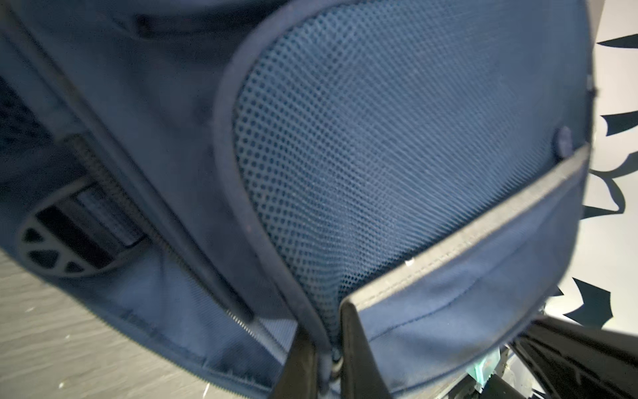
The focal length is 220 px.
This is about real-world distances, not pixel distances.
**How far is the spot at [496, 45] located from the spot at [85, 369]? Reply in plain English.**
About 0.256 m, straight-line.

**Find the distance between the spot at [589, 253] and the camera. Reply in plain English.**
Looks like 0.512 m.

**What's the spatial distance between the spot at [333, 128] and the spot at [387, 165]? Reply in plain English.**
Best guess: 0.025 m.

